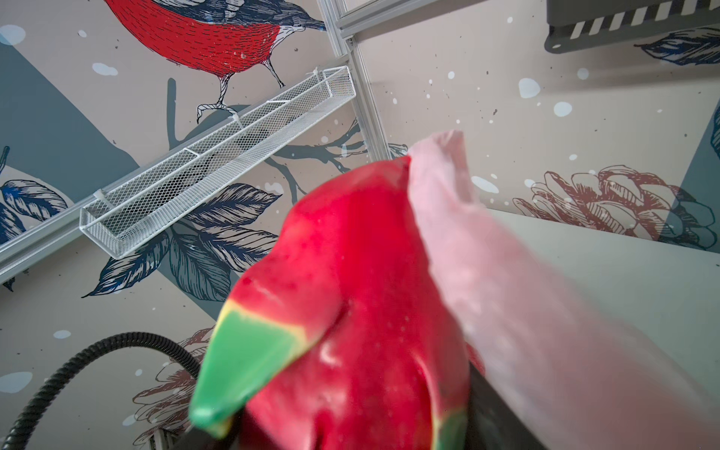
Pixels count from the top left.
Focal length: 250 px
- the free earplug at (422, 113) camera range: Not visible.
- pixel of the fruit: (351, 296)
